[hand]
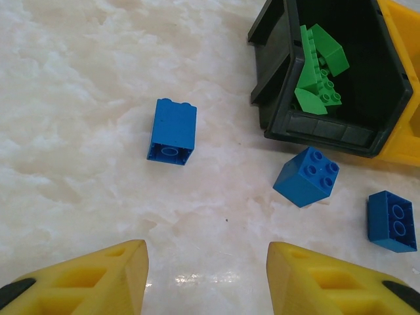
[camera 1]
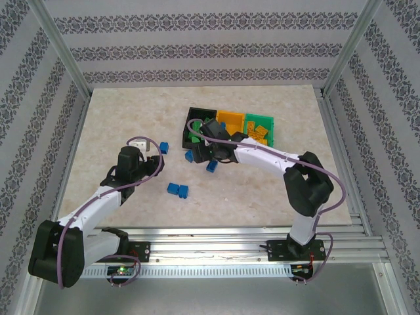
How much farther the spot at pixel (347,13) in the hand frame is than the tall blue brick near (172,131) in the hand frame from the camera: 10.4 cm.
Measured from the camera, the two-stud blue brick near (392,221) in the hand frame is 23.8 cm away.
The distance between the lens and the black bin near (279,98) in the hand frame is 20.8 cm.
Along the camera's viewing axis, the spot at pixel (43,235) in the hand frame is 16.6 cm out.
